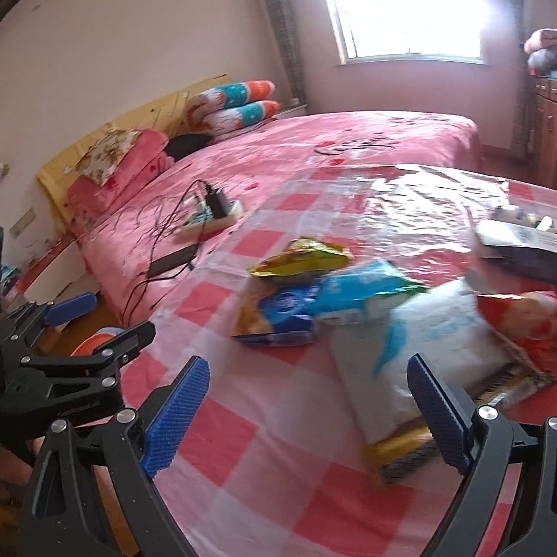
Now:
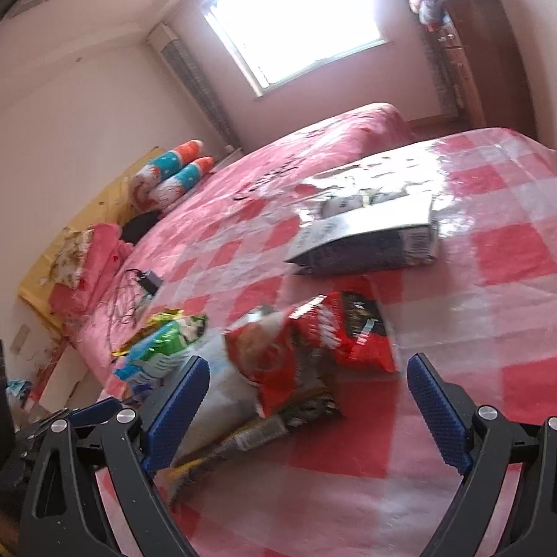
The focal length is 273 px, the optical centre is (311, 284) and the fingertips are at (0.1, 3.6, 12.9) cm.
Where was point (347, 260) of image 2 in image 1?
[540, 268]
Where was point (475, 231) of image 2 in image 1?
out of view
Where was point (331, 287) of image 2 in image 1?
[519, 282]
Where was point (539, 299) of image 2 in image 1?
out of view
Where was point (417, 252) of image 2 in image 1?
out of view
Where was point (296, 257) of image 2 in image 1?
[503, 246]
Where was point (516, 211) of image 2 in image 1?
out of view
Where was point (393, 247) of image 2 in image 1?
out of view
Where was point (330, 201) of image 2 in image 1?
[506, 209]
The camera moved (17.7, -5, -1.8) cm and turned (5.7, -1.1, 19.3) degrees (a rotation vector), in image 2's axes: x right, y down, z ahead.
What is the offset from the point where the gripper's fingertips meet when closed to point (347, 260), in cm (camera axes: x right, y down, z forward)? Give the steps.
Match in image 1: (540, 268)
Lens distortion: too large to triangulate
Depth by eye ≈ 20.8 cm
Right of the camera = (x - centre x) × depth / focal length = (347 - 311) × 20.8 / 273 = 2.7 cm
Down from the camera = (y - centre y) × depth / focal length = (260 - 284) × 20.8 / 273 = -1.8 cm
From the fingertips = (right, down, depth) - fingertips = (2.7, -1.8, 20.8) - (0.1, 3.6, 12.9) = (2.6, -5.4, 7.9) cm
Between the fingers? no
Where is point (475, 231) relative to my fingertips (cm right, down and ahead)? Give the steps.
Match in image 1: out of view, so can't triangulate
Depth by eye ≈ 18.1 cm
Right of the camera ≈ 12.8 cm
Down from the camera ≈ -4.2 cm
From the fingertips = (right, down, depth) - fingertips = (12.8, -4.2, 18.1) - (0.1, 3.6, 12.9) = (12.7, -7.8, 5.2) cm
Between the fingers? no
